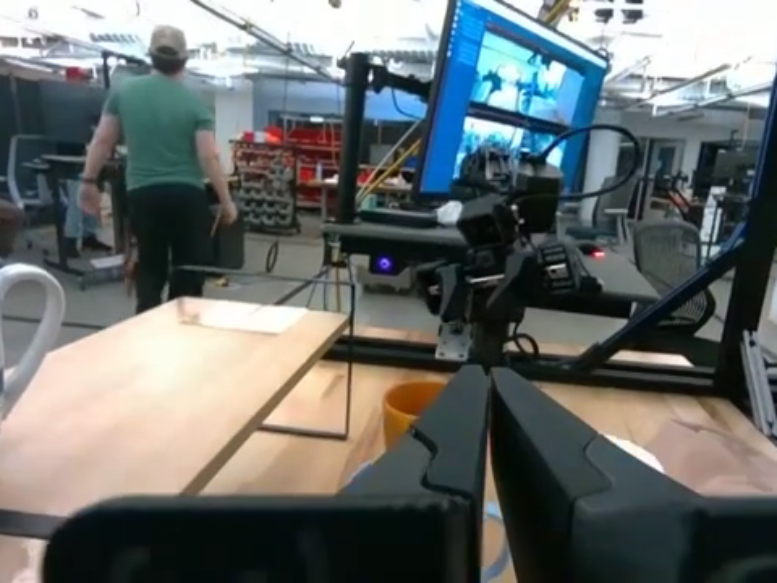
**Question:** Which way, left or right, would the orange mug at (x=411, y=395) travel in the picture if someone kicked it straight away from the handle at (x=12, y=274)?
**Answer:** Right

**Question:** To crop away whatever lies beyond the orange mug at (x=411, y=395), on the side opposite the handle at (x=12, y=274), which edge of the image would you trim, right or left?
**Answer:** Right

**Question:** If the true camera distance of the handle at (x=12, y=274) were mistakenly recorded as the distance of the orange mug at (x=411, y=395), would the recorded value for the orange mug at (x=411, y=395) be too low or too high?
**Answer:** Too low

